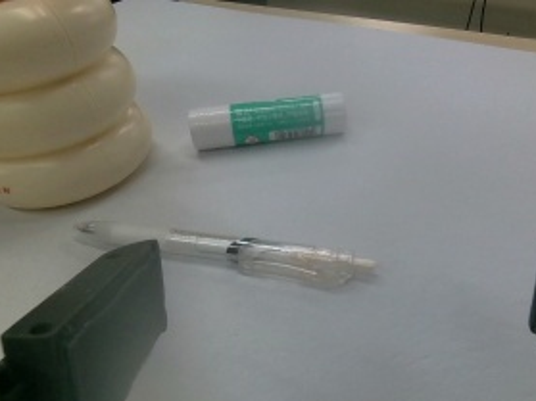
- With the gripper opened to 60 mm, will the glue stick fit between the fingers? Write 1 for yes and 0 for no.
- 1
- Work out how long the glue stick is. (in mm) A rough figure will do.
- around 94 mm
- Which has more distance from the camera: the pen holder or the glue stick?
- the glue stick
